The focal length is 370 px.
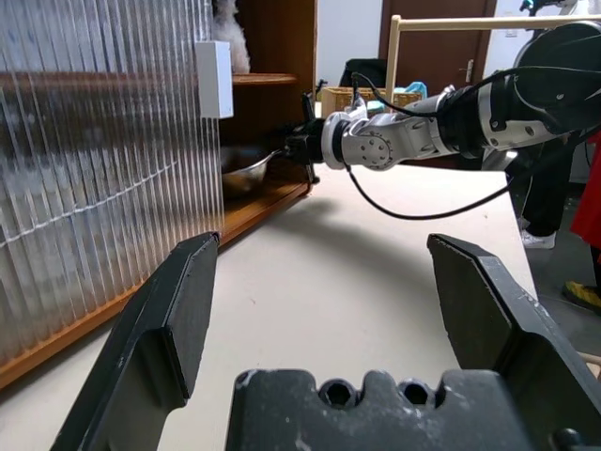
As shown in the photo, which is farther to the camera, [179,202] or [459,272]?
[179,202]

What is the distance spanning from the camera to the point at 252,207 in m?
0.45

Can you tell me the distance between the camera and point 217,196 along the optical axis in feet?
1.13

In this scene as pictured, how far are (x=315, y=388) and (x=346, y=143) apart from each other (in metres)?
0.39

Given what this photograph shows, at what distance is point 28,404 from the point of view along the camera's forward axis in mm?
210

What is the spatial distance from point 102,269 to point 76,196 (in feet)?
0.17

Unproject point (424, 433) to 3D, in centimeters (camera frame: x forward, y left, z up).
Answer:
(5.5, -1.9, -3.1)

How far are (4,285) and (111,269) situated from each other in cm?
6.4

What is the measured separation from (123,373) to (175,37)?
0.877 ft

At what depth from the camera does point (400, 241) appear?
0.41 m

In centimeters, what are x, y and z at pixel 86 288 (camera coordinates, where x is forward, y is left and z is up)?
(23.8, 13.9, -4.1)

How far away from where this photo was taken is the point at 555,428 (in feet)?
0.21

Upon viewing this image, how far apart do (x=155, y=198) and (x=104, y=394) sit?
229 millimetres

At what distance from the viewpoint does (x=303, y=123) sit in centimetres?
47.9

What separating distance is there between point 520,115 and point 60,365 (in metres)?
0.38

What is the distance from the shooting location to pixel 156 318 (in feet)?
0.23

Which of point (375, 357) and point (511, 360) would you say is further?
point (375, 357)

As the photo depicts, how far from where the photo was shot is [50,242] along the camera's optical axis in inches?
8.26

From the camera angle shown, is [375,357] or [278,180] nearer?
[375,357]

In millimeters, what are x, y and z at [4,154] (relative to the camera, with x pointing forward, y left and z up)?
(183, 149, 36)

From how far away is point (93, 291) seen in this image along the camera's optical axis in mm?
243

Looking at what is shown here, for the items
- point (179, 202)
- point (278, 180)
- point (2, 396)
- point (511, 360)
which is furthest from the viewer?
point (278, 180)

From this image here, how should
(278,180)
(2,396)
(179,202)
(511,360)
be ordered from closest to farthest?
(511,360)
(2,396)
(179,202)
(278,180)
